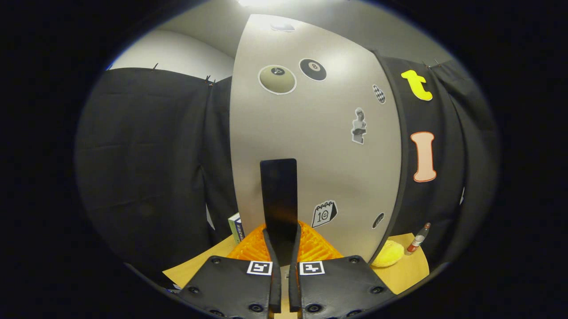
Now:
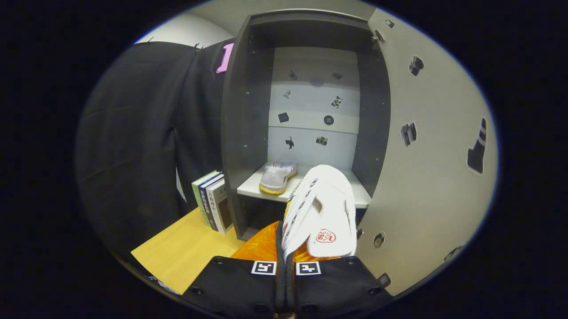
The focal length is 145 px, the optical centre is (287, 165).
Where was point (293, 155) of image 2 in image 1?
hidden
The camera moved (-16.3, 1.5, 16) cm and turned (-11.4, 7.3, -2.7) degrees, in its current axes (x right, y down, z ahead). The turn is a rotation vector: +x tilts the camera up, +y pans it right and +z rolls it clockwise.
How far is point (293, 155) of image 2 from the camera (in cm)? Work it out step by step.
In image 1: hidden, so can't triangulate
Depth by eye ≈ 55.9 cm
